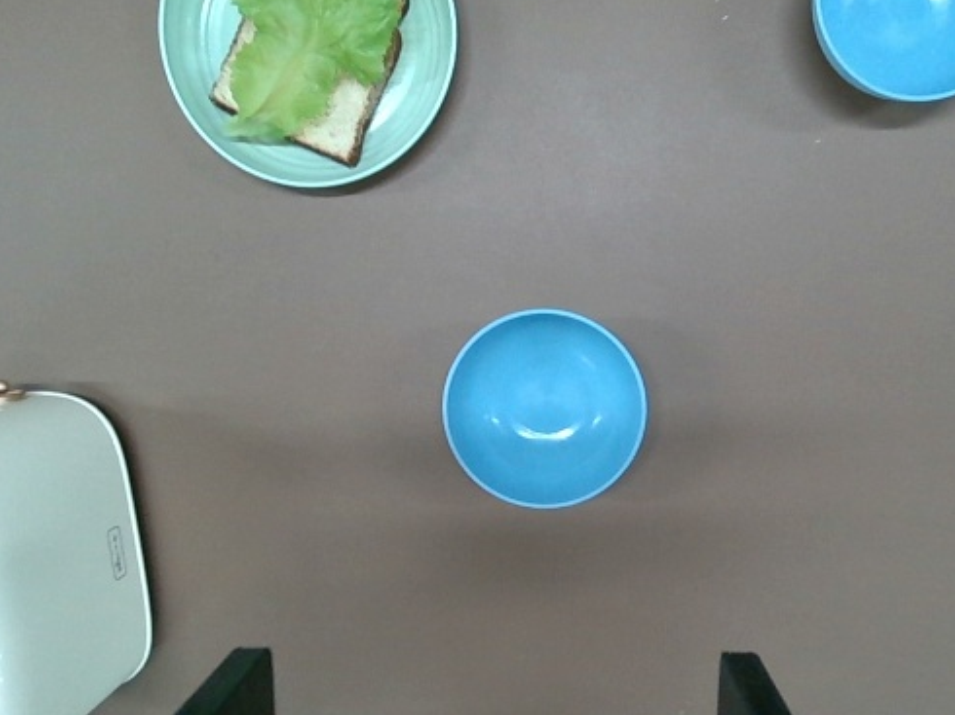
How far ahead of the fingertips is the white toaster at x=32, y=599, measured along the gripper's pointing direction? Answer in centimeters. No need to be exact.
28 centimeters in the pointing direction.

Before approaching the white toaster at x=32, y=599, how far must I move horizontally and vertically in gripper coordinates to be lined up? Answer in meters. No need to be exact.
The gripper should go 0.30 meters to the left and 0.09 meters down.

